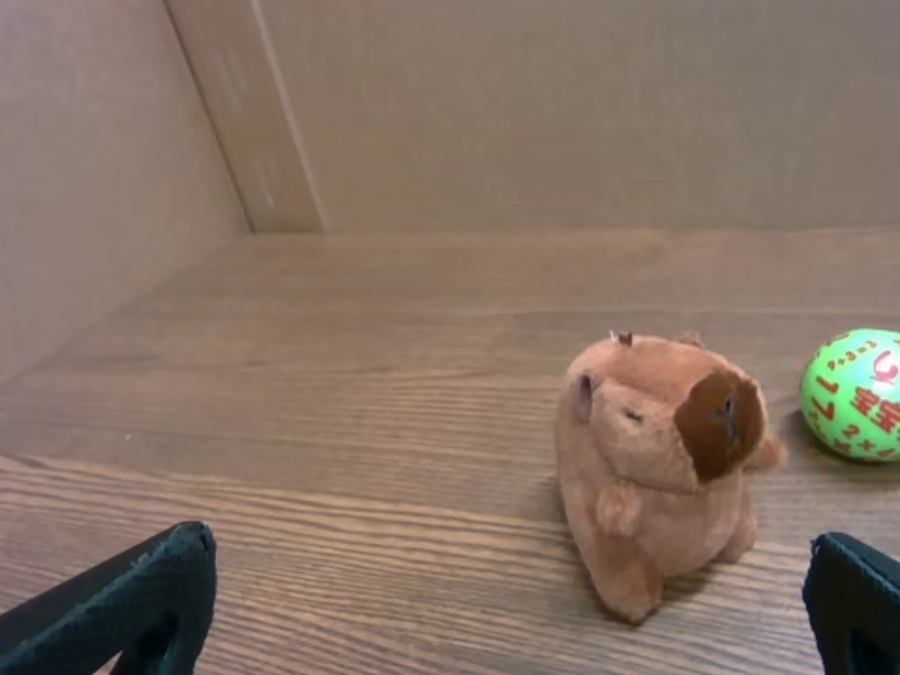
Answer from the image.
Q: To make the brown plush animal bump the green ball by a sideways shove, should the shove go rightward or leftward, as the camera sees it?
a: leftward
b: rightward
A: b: rightward
Q: Would the brown plush animal survive a crop that discards the right half of the image?
a: no
b: yes
A: a: no
Q: Which direction, right or left, do you sweep the green ball to get it closer to the gripper, as the camera sees it?
a: left
b: right
A: a: left
